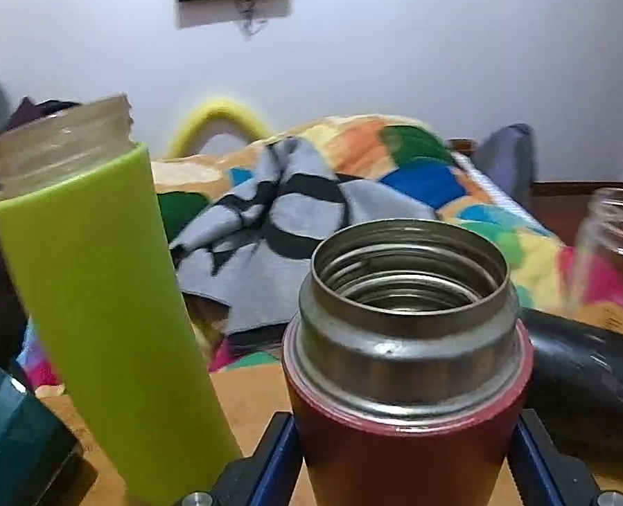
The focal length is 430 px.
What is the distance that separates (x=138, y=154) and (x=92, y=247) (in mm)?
33

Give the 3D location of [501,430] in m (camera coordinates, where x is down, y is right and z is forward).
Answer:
(0.037, 0.039, 0.078)

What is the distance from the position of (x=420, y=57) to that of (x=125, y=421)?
171.7cm

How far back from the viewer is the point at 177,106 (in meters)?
1.527

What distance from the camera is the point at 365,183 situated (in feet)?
1.806

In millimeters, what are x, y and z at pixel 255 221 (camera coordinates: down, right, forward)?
(-39, -69, 520)

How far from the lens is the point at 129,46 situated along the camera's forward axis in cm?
136.8

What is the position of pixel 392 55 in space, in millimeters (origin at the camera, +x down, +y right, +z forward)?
(-787, 279, 1539)

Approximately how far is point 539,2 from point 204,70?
1.411m

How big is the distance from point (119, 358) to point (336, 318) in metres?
0.093

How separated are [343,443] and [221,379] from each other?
20.3 centimetres

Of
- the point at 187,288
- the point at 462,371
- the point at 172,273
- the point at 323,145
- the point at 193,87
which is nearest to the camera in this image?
the point at 462,371

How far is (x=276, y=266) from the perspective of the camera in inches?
16.34

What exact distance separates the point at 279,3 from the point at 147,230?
1.550 m

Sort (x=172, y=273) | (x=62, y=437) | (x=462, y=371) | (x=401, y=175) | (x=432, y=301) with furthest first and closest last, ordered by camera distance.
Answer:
1. (x=401, y=175)
2. (x=62, y=437)
3. (x=172, y=273)
4. (x=432, y=301)
5. (x=462, y=371)

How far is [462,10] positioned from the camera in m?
1.458

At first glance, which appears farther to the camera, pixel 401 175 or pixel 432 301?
pixel 401 175

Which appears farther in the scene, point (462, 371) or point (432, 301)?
point (432, 301)

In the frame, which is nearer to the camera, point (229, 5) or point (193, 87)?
point (229, 5)

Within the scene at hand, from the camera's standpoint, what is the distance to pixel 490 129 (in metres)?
1.748

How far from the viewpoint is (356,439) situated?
77 millimetres

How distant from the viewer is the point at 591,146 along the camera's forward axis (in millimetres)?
1843

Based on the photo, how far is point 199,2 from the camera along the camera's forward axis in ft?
4.381
